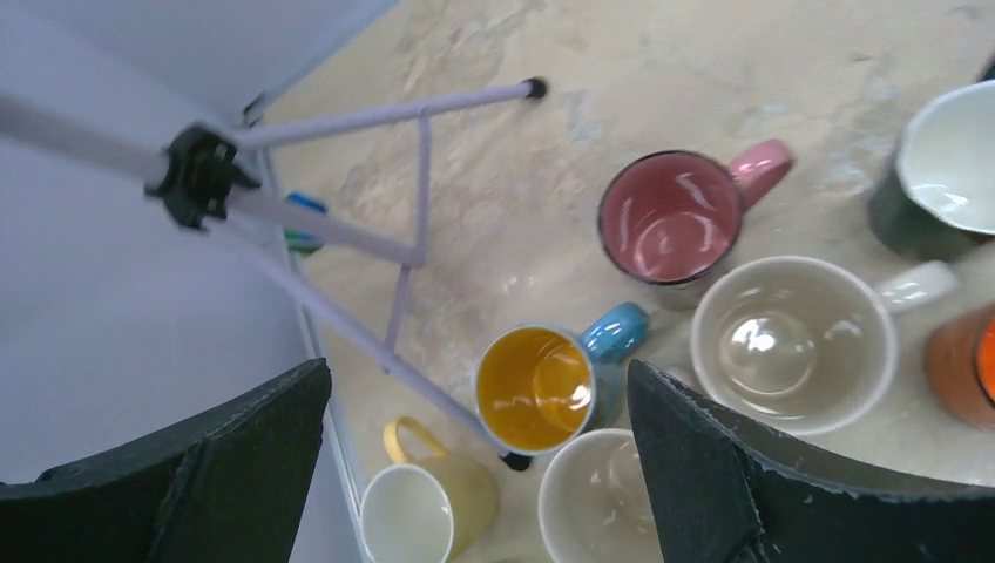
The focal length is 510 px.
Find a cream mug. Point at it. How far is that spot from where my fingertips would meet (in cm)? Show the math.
Where the fingertips would meet: pixel (478, 368), depth ≈ 14.8 cm
Cream mug: pixel (792, 345), depth ≈ 37.3 cm
Forward = object depth − fingertip depth = 37.3 − 14.8 = 22.5 cm
Right of the fingertips ≈ 22.2 cm
Down from the fingertips ≈ 2.0 cm
Straight-line distance = √(forward² + right² + down²) = √(22.5² + 22.2² + 2.0²) = 31.7 cm
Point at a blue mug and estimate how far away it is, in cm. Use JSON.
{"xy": [533, 388], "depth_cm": 43.4}
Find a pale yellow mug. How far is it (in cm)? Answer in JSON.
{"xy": [424, 506], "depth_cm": 43.0}
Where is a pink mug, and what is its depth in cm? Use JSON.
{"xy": [671, 216], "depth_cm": 41.3}
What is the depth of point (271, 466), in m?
0.107
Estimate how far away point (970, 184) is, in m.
0.294
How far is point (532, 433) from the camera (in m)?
0.369
